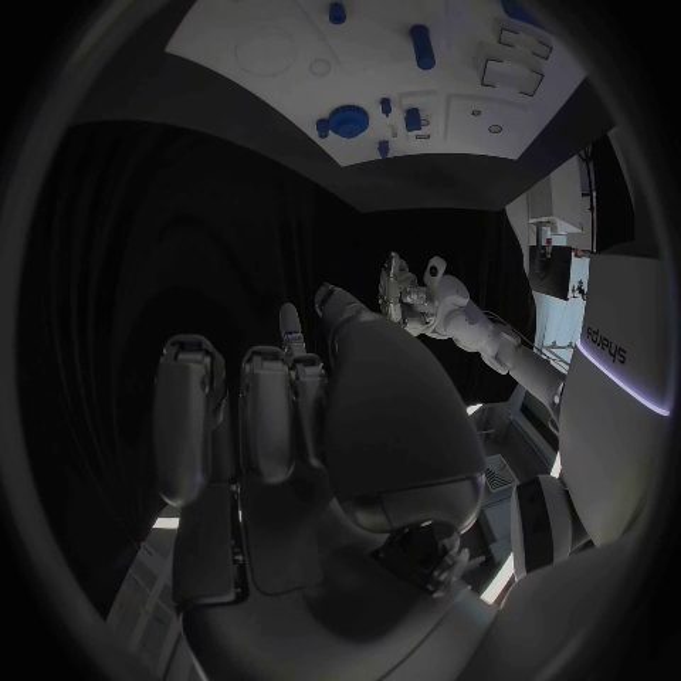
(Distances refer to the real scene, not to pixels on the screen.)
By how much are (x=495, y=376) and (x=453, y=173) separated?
4.511 feet

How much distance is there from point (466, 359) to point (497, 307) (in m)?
0.397

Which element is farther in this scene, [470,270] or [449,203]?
[470,270]

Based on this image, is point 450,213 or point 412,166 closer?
point 412,166

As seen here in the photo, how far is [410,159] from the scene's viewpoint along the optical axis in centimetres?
33.4

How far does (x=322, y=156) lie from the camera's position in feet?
1.136

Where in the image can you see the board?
(284, 58)

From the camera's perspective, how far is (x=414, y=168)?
36.9cm

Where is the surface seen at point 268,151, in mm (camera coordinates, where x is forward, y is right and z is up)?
(295, -134, 302)

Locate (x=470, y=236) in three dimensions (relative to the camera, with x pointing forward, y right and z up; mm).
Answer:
(919, 813, 501)

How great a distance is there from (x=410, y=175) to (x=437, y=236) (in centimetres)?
65.5

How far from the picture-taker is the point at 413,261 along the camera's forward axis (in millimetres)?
985

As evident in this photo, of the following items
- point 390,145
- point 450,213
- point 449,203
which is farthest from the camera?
point 450,213

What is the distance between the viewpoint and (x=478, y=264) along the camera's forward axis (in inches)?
38.31

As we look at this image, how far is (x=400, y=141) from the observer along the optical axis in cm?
26.5

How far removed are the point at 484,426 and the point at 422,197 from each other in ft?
10.338

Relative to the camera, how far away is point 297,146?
0.979ft

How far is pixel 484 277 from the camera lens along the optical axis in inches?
39.21
